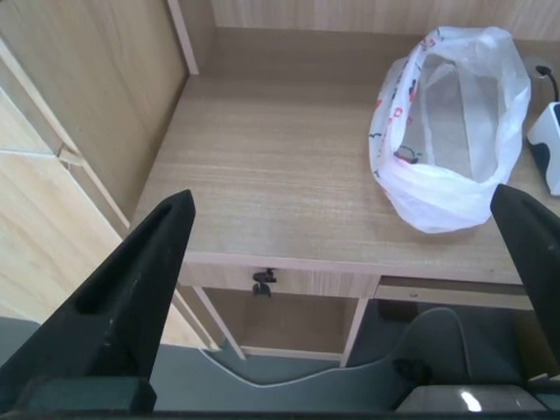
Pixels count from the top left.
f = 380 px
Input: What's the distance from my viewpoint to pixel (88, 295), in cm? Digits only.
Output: 8.8
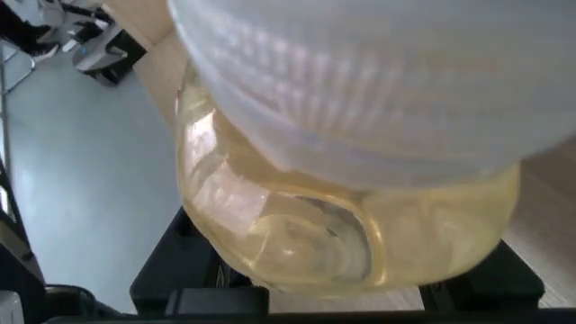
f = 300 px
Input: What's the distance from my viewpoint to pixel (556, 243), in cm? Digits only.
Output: 28.2
